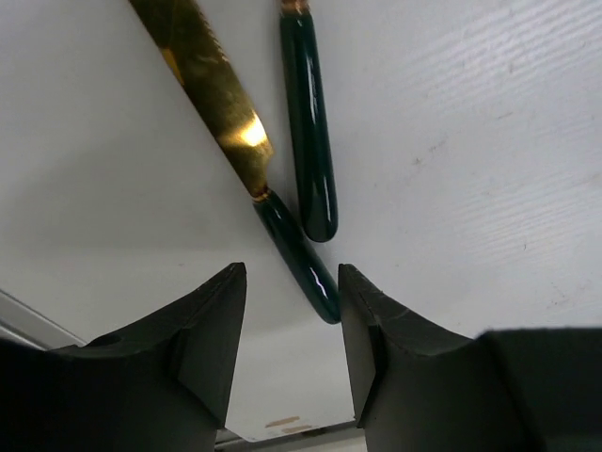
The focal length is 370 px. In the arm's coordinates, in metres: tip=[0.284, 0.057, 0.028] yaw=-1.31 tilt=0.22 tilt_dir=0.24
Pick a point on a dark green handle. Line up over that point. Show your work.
Dark green handle: pixel (295, 252)
Going straight down, the gripper lands at: (289, 259)
Gap right in the image ≈ 0.003 m
Gap up in the image ≈ 0.004 m
Image right, in the arm's axes = (cos(yaw), sin(yaw)) = (cos(-1.31), sin(-1.31)) = (0.258, -0.966)
Image up, in the arm's axes = (-sin(yaw), cos(yaw)) = (0.966, 0.258)
Move = gap right * image right + gap up * image up = 0.003 * (0.258, -0.966) + 0.004 * (0.966, 0.258) = (0.005, -0.002) m
Target = tip + move = (0.284, 0.057) + (0.005, -0.002) = (0.289, 0.055) m
Length of the move = sqrt(0.005^2 + (-0.002)^2) = 0.005 m
Lined up already (within 0.02 m)? 0.005 < 0.02, so yes
